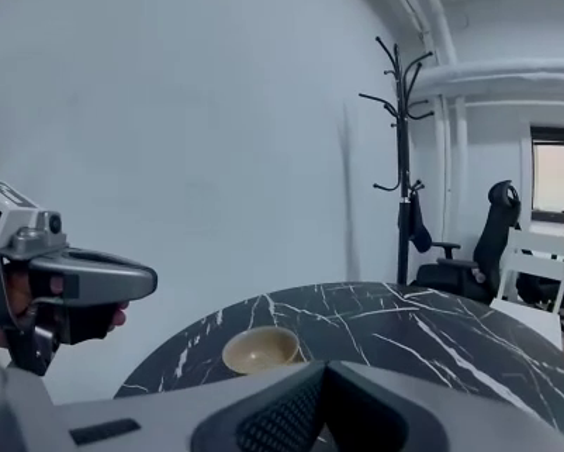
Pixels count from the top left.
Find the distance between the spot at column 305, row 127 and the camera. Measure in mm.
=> 929 millimetres from the camera.
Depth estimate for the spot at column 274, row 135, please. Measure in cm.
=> It's 82.4 centimetres away.
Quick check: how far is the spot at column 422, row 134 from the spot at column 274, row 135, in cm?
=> roughly 178.7 centimetres
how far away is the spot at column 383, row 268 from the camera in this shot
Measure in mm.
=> Depth: 1463 millimetres.
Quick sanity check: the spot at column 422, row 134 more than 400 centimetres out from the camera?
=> No
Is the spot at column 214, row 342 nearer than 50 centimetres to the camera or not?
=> Yes
